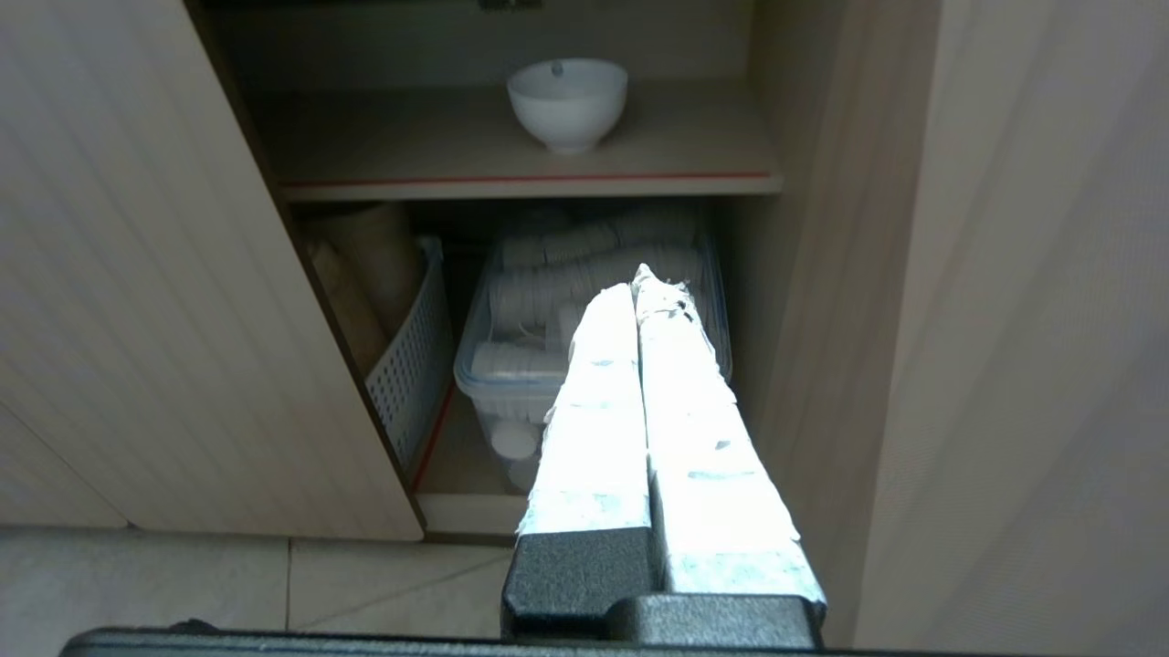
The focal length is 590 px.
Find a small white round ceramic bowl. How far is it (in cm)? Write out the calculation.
Position in the image: (558, 106)
Opposite edges: (512, 106), (624, 106)
Size in pixels = 624 − 512 = 112 px
Actual size ≈ 10.3 cm
Distance from the camera = focal length × actual size ÷ size in pixels = 590 × 10.3 ÷ 112 = 54.3 cm
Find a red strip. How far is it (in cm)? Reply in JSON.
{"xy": [432, 441], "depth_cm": 84.5}
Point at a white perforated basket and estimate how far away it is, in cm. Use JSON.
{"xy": [412, 370], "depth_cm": 78.6}
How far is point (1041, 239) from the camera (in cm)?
20.5
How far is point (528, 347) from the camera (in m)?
0.69
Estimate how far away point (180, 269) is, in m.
0.48
